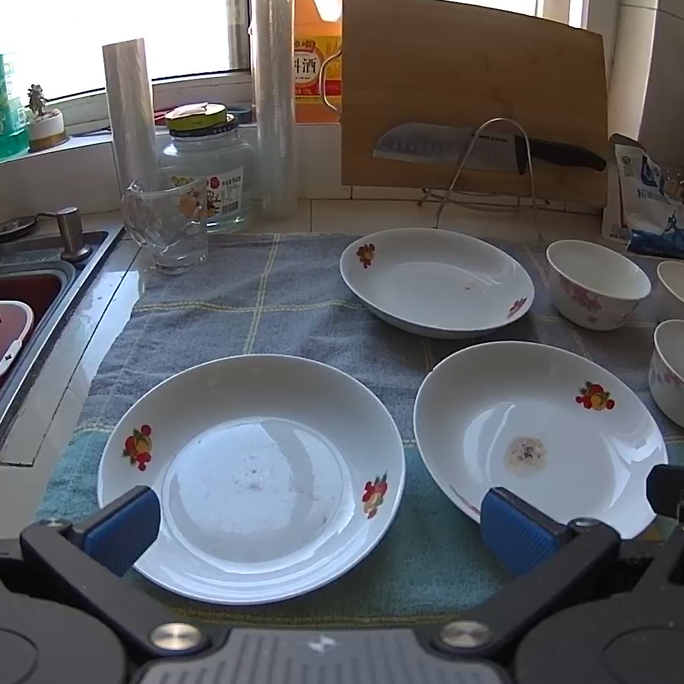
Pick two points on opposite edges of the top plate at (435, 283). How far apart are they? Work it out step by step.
True size ≈ 17.9 cm
Edge pixels: (340, 269), (533, 297)
Size in pixels = √((533 - 340)² + (297 - 269)²) = 195 px
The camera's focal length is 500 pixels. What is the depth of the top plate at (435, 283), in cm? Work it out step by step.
Depth = focal length · true size / size in pixels = 500 · 17.9 / 195 = 45.9 cm
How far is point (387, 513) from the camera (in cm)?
25.1
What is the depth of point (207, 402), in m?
0.34
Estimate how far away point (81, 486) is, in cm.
29.2
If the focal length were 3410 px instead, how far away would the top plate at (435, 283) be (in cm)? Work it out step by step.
Depth = focal length · true size / size in pixels = 3410 · 17.9 / 195 = 313.0 cm
